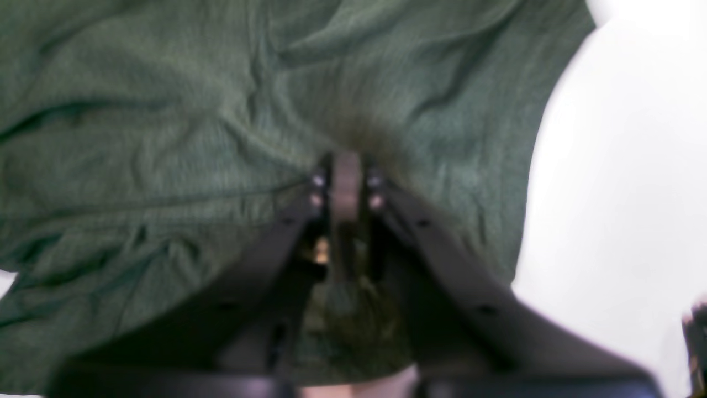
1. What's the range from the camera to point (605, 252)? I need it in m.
Roughly 0.168 meters.
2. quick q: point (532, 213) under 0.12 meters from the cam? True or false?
false
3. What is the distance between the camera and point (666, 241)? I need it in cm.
It's roughly 16.6 centimeters from the lens.
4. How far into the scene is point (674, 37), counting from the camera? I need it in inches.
6.0 inches.
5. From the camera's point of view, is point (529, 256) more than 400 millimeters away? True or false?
false
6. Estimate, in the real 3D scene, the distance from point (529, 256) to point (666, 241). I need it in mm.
About 76 millimeters apart.
